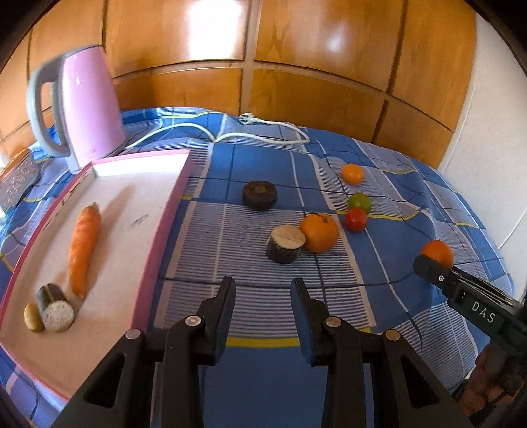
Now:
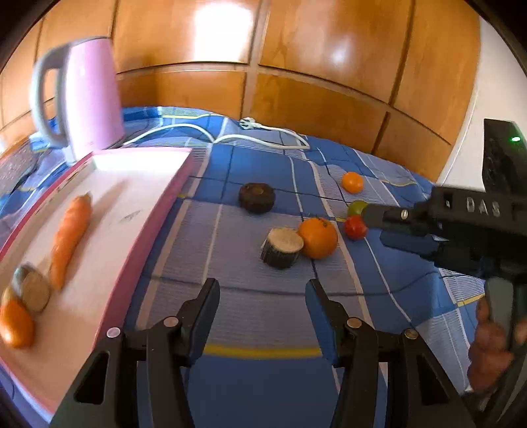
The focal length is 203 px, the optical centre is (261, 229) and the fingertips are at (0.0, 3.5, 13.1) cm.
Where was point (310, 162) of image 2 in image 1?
[310, 155]
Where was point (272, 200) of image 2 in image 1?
[274, 197]
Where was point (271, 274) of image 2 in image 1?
[276, 269]
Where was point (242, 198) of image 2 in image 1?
[246, 197]
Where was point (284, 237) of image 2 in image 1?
[286, 234]
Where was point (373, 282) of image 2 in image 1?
[373, 273]
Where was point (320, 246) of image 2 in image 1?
[322, 241]
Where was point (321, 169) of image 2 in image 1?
[321, 161]
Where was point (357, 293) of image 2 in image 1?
[358, 283]
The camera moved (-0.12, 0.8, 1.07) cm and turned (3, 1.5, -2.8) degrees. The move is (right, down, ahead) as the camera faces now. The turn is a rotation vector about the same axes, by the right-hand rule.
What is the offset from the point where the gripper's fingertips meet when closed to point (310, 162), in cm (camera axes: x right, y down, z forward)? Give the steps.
Match in image 1: (310, 155)
Lens distortion: small
With the camera's turn undone = (310, 155) rotated by (-3, -1.5, 2.8) degrees = (307, 170)
Shift in y = 170 - 162 = 8 px, too small to triangulate
Depth by eye: about 33.3 cm
Right of the camera: about 8.5 cm
Down from the camera: about -11.7 cm
Offset = (right, down, depth) - fingertips = (8.5, -11.7, 33.3) - (0.0, 3.5, 13.1) = (8.5, -15.2, 20.2) cm
Would closing now pinch that exact spot? no
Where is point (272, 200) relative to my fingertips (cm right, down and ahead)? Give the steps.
Match in image 1: (274, 197)
Lens distortion: small
With the camera's turn undone = (274, 197) rotated by (-3, -1.5, 2.8) degrees = (270, 208)
Shift in y = 208 - 200 = 8 px, too small to triangulate
Depth by eye: about 21.5 cm
Right of the camera = (x - centre x) * depth / focal length = (272 - 261) * 21.5 / 203 = 1.2 cm
Down from the camera = (y - centre y) * depth / focal length = (200 - 229) * 21.5 / 203 = -3.1 cm
Offset = (right, down, depth) - fingertips = (1.2, -3.1, 21.5) - (0.0, 3.5, 13.1) = (1.2, -6.6, 8.4) cm
Would closing now pinch that exact spot? no
